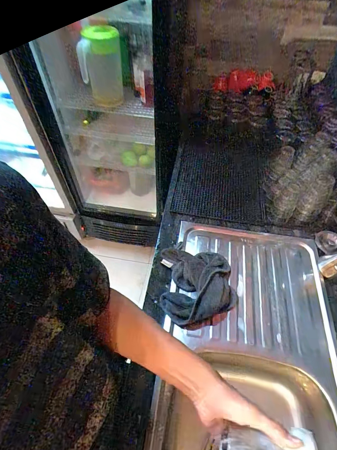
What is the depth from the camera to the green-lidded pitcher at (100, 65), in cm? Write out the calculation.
Opposite edges: (97, 24), (104, 106)
Physical size across the line of sight ≈ 30.5 cm
Apparent size = sqrt((104 - 97)^2 + (106 - 24)^2) = 82 px
Focal length ≈ 250 px
Distance = focal length * physical size / apparent size = 250 * 30.5 / 82 = 93.0 cm
